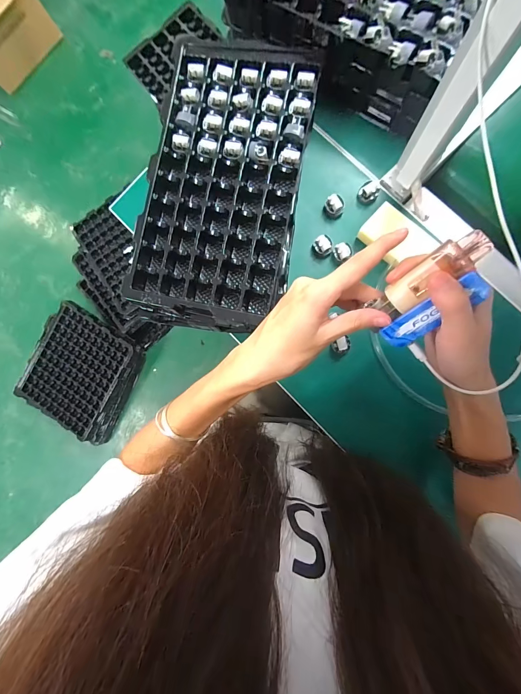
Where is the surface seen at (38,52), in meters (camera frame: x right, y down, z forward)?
(-0.960, -1.275, 1.313)

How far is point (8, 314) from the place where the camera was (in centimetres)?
129.9

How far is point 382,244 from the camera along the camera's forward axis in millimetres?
228

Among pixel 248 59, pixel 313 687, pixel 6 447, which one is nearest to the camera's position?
pixel 313 687

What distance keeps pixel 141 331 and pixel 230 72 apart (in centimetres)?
91.0

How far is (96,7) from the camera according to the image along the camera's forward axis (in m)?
1.381

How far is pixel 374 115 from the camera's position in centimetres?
42.0

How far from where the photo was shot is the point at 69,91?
1.339m

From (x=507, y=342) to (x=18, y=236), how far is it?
168.6 cm

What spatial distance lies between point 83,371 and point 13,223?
0.734 metres

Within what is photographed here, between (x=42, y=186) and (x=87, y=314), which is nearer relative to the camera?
(x=87, y=314)

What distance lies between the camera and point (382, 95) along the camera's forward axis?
390 millimetres

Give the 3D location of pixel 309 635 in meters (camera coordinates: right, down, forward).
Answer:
(0.028, 0.166, 0.174)

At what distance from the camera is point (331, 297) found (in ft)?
0.767

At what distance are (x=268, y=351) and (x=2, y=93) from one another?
1.957 metres

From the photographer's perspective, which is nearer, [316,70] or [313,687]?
[313,687]

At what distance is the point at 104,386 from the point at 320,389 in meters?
0.951

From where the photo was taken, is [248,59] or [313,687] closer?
[313,687]

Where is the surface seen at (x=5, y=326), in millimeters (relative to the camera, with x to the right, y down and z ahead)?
(-1090, -88, 1296)

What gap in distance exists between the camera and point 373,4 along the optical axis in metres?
0.346

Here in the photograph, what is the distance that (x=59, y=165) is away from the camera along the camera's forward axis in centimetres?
133.7

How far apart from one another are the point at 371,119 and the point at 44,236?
4.524ft

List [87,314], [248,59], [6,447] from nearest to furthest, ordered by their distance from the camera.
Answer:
[248,59], [87,314], [6,447]
